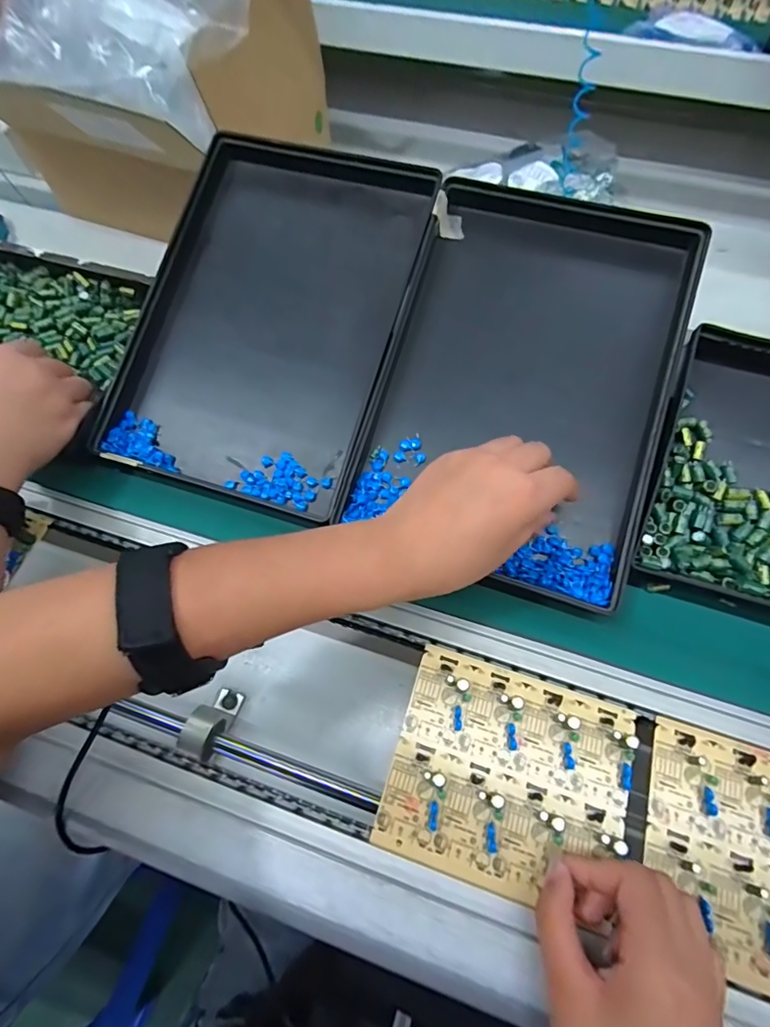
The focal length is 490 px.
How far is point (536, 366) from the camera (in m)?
0.338
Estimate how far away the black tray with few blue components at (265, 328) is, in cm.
38.3
